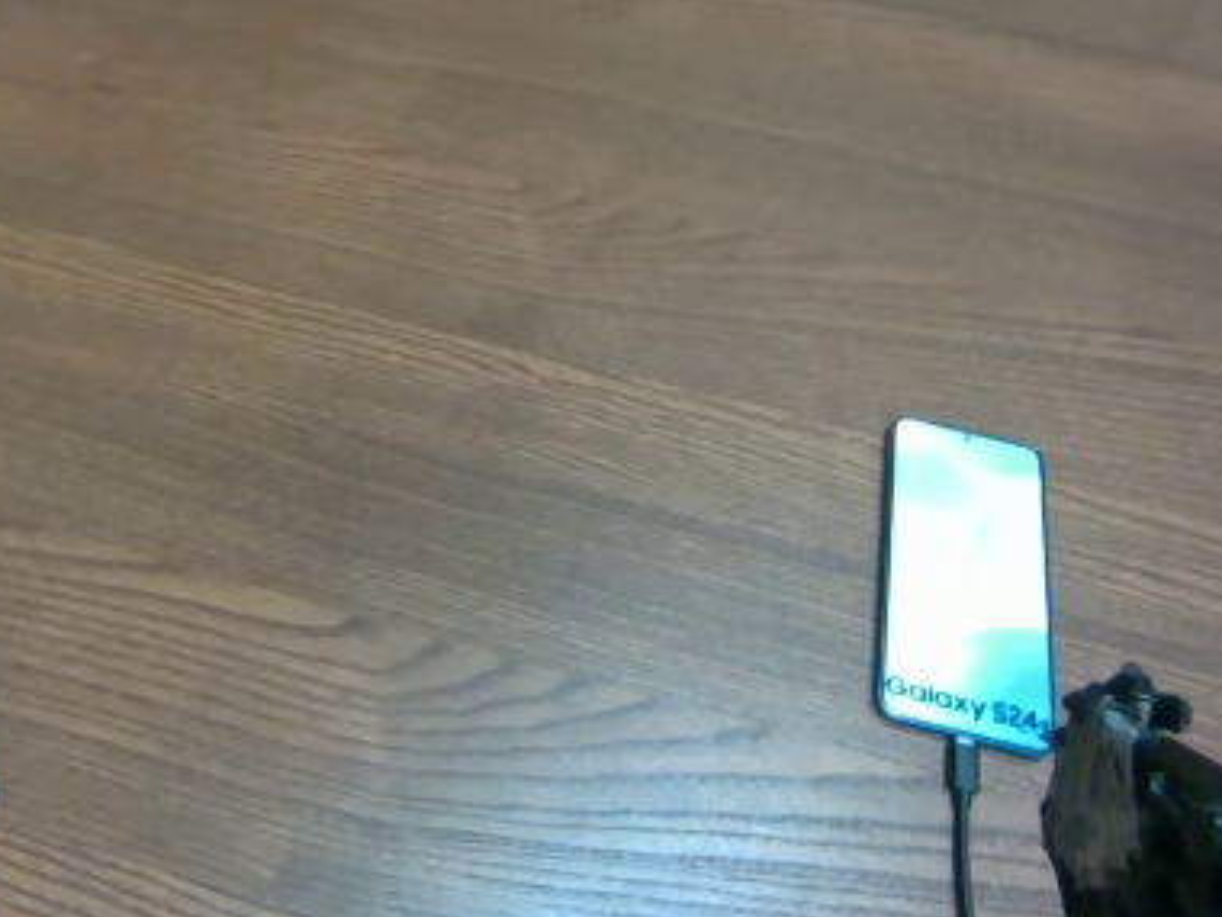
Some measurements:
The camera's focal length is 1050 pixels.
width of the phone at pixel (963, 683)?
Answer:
~7.8 centimetres
